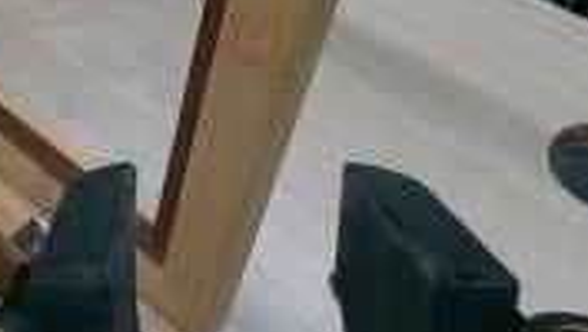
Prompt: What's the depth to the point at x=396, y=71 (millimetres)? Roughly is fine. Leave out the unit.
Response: 372

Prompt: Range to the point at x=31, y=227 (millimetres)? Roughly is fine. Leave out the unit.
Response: 218

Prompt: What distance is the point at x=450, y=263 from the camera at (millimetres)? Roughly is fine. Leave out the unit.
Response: 76

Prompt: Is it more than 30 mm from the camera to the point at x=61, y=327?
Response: Yes

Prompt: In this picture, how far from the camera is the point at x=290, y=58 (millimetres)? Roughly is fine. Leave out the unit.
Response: 144

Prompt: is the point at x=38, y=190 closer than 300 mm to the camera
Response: Yes

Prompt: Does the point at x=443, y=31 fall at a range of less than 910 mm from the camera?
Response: Yes

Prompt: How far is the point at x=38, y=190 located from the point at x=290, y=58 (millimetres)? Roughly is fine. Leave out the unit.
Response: 110

